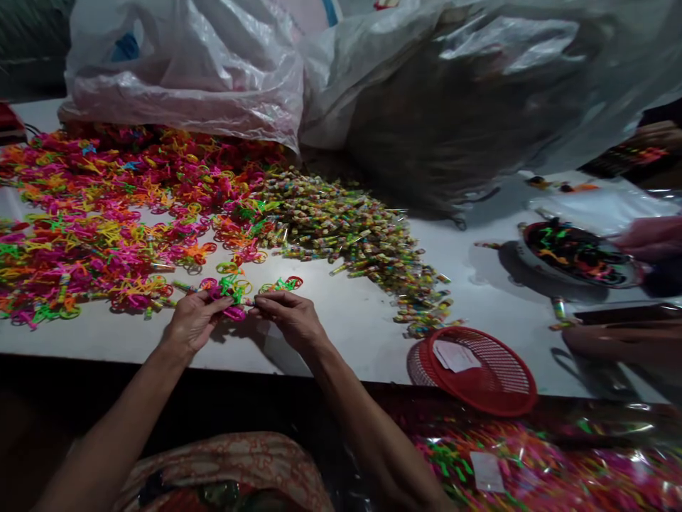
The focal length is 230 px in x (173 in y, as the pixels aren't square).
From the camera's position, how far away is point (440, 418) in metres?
0.542

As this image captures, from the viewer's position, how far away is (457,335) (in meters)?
0.495

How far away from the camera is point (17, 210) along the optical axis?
0.250 metres

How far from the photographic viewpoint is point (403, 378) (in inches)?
16.21

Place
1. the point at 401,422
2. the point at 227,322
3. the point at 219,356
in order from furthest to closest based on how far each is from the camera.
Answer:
the point at 401,422
the point at 227,322
the point at 219,356

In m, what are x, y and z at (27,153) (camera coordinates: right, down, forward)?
(-0.763, -0.360, 0.314)

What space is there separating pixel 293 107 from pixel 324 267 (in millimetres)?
449

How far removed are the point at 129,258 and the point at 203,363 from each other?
0.830 feet

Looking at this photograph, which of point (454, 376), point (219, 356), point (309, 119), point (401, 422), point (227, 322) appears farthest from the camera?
point (309, 119)

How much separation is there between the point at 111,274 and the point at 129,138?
472 mm

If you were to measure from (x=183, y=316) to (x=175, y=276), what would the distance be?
0.512ft

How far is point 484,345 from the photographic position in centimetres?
48.9

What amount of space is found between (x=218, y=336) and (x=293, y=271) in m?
0.208

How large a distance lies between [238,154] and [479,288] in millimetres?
653

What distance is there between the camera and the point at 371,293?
0.493m

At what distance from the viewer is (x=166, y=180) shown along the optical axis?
17.19 inches

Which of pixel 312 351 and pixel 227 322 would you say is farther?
pixel 227 322

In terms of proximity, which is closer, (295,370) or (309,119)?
(295,370)

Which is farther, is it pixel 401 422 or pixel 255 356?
pixel 401 422

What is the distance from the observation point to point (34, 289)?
0.204 m

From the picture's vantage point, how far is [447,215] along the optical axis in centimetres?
72.9

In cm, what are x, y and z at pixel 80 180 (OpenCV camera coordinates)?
(-55.4, -23.1, 32.3)

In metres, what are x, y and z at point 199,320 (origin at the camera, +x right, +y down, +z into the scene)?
(-0.161, 0.105, 0.231)
